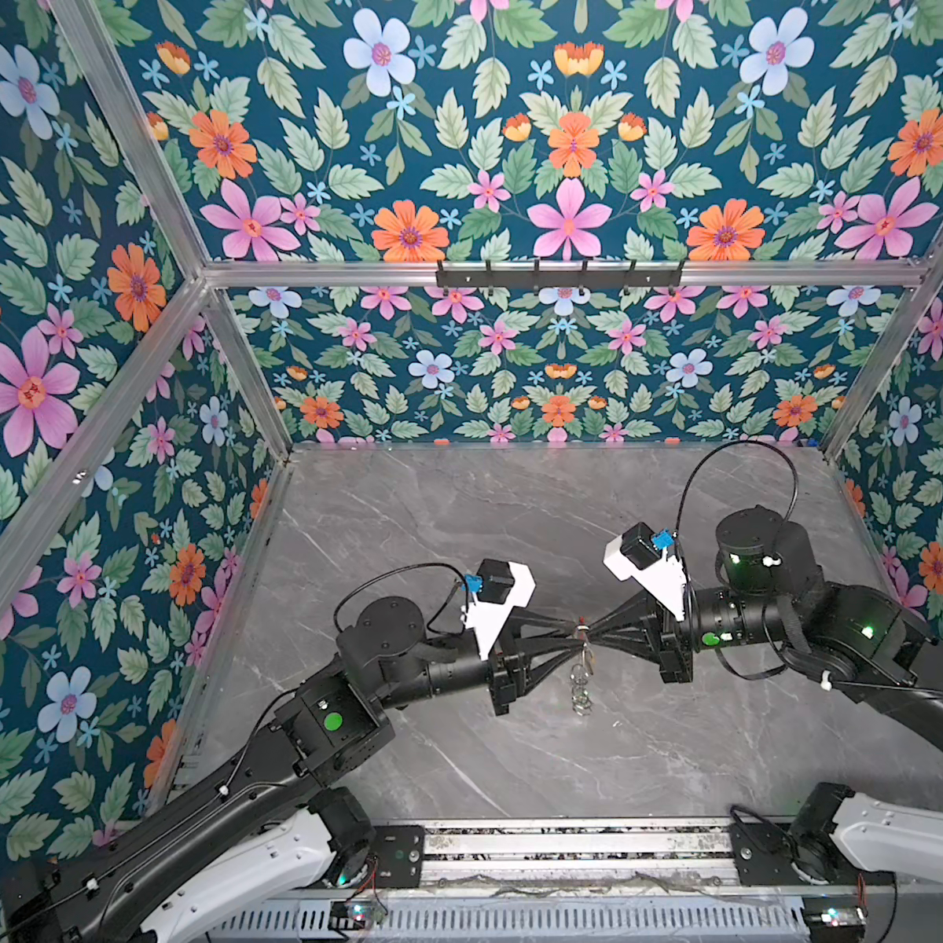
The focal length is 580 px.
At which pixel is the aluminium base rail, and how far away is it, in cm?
(507, 858), 76.9 cm
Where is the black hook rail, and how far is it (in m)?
(489, 280), 0.935 m
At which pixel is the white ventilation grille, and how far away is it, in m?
(403, 921), 0.716 m
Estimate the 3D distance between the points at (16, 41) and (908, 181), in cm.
115.0
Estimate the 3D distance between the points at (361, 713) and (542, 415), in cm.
80.6
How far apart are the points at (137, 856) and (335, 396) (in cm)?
88.3
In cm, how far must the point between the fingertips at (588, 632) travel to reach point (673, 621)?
10.8
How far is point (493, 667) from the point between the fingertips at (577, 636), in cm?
11.0
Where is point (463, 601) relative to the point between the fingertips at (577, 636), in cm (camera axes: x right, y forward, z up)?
-11.0, -7.3, 4.9
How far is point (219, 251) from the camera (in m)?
0.93
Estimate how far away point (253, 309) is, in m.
1.02
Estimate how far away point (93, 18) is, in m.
0.70
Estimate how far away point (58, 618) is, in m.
0.70
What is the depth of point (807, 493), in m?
1.16
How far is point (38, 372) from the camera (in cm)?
66.7
